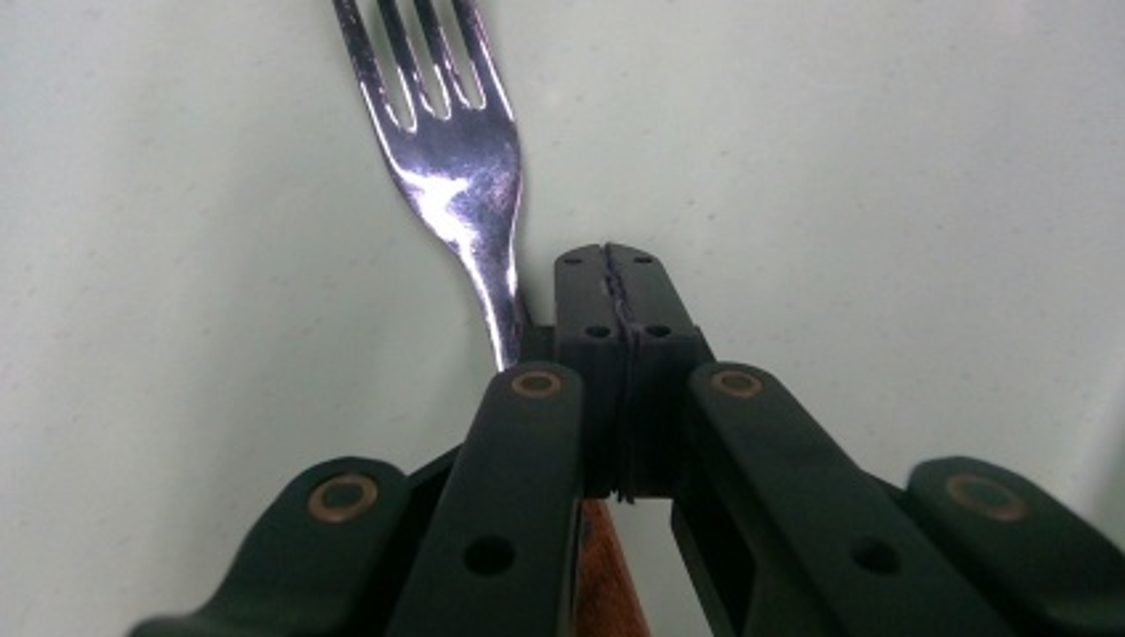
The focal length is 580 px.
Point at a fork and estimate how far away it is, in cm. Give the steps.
Pixel: (452, 152)
Endpoints: (402, 190), (518, 152)
Size in pixels = √((518 − 402)² + (190 − 152)²) = 122 px
True size ≈ 2.2 cm
Depth = focal length × true size / size in pixels = 580 × 2.2 / 122 = 10.5 cm
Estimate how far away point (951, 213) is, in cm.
11.6
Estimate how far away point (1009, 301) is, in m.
0.118
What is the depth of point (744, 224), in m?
0.112
